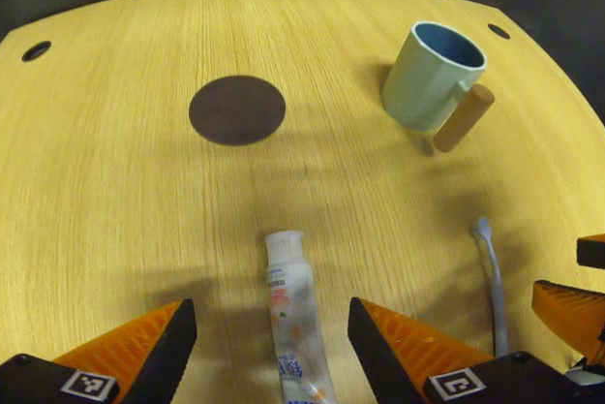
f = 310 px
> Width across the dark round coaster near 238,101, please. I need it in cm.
Best guess: 8.9 cm.
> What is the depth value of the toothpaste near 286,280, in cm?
The depth is 18.6 cm.
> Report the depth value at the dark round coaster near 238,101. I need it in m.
It's about 0.278 m away.
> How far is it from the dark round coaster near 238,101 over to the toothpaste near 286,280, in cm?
The distance is about 18.5 cm.
